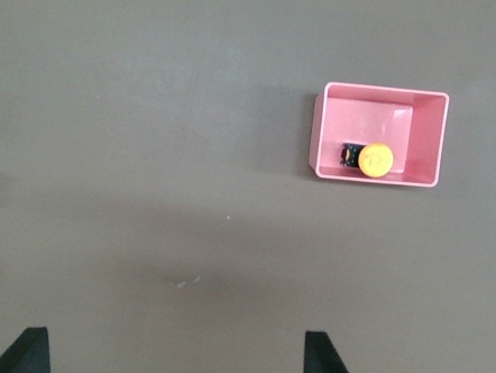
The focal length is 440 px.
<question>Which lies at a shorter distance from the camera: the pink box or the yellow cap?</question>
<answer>The yellow cap</answer>
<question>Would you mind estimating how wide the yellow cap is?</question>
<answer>Roughly 3.9 centimetres</answer>
